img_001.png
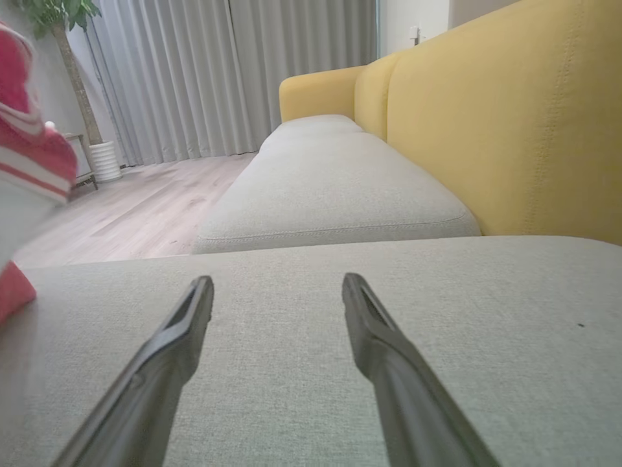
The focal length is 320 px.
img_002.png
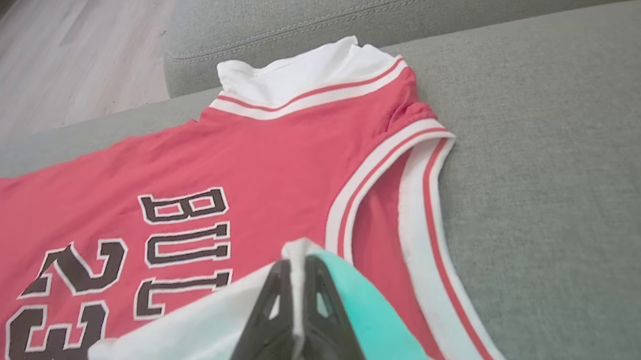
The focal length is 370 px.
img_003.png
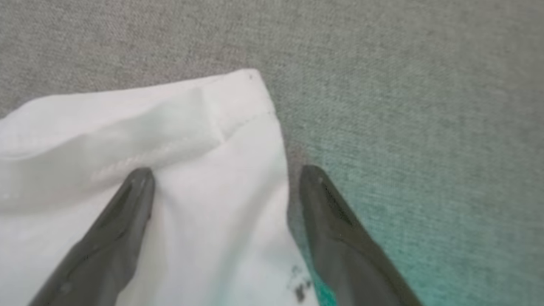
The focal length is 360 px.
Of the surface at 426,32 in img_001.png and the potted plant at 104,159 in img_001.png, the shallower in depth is the surface at 426,32 in img_001.png.
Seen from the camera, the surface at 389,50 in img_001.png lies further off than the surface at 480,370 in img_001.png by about 2.59 m.
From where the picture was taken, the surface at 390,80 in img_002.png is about 0.27 m away.
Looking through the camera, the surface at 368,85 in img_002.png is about 0.27 m away.
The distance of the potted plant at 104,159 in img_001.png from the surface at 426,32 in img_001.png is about 2.95 m.
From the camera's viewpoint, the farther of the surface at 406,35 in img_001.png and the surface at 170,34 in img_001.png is the surface at 170,34 in img_001.png.
